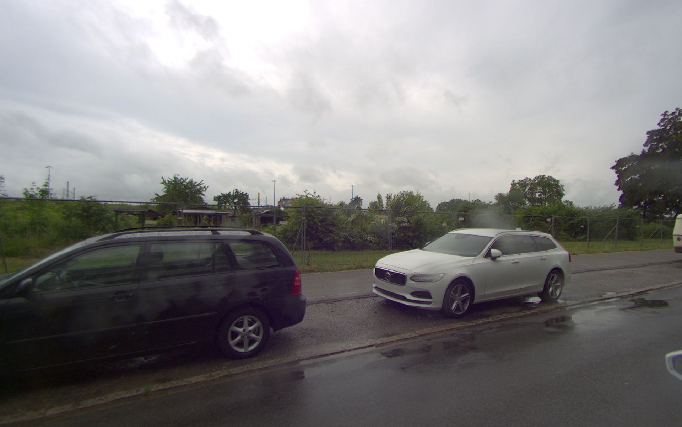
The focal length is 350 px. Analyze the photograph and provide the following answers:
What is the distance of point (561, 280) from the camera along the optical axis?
7.73 m

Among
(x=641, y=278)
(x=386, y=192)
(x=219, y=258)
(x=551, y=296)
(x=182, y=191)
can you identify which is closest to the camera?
(x=219, y=258)

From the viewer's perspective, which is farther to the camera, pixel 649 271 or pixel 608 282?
pixel 649 271

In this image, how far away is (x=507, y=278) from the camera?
266 inches

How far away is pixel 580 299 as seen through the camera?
294 inches

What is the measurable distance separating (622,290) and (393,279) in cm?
632

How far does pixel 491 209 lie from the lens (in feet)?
92.6

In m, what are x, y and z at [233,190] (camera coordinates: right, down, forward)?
(-12.84, -2.79, 40.66)

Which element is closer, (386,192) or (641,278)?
(641,278)

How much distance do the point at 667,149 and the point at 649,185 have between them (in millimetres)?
5052

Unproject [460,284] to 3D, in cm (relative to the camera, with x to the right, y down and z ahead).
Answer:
(210, 118, 627)

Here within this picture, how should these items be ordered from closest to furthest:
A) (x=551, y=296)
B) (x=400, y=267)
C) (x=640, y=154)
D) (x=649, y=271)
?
(x=400, y=267) → (x=551, y=296) → (x=649, y=271) → (x=640, y=154)

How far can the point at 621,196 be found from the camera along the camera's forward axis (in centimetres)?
5257

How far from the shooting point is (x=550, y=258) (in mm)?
7499

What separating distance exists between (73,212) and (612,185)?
66687 mm

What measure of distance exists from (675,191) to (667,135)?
25.3ft

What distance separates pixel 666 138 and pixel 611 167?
7763 millimetres

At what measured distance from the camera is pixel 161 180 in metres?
65.3

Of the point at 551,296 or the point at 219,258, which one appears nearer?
the point at 219,258

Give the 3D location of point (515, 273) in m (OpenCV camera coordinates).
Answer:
(3.38, 1.07, 6.85)

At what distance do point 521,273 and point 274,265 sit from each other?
5.12 m

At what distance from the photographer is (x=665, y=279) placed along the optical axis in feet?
32.2

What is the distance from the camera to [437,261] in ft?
20.0
